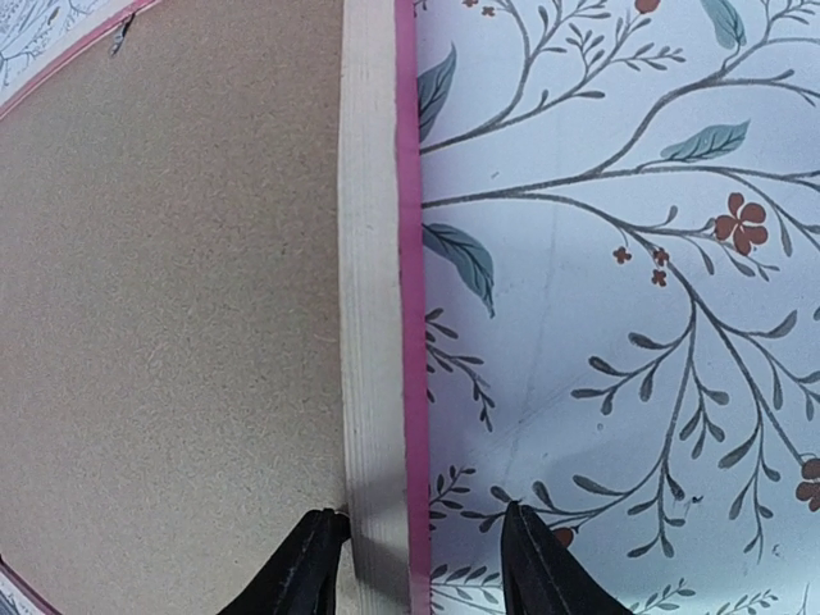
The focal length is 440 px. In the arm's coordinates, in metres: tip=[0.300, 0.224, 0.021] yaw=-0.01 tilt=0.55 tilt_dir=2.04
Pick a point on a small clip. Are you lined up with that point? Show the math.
Small clip: pixel (130, 19)
Spot straight below the gripper: (430, 511)
Error right in the image ≈ -0.138 m
Error up in the image ≈ 0.192 m
Image right, in the arm's axes = (cos(yaw), sin(yaw)) = (cos(-0.01), sin(-0.01)) = (1.000, -0.010)
Image up, in the arm's axes = (-sin(yaw), cos(yaw)) = (0.010, 1.000)
Move = error right * image right + error up * image up = -0.138 * (1.000, -0.010) + 0.192 * (0.010, 1.000) = (-0.136, 0.193) m
Goal = tip + move = (0.300, 0.224) + (-0.136, 0.193) = (0.164, 0.417) m
Distance to move = sqrt((-0.136)^2 + 0.193^2) = 0.236 m
Lined up (within 0.02 m)? 0.236 >= 0.02, so no
